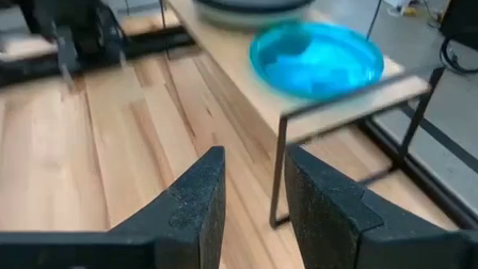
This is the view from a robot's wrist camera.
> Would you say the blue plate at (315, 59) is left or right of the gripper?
right
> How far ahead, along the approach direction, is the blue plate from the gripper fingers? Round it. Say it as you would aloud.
thirty-two centimetres
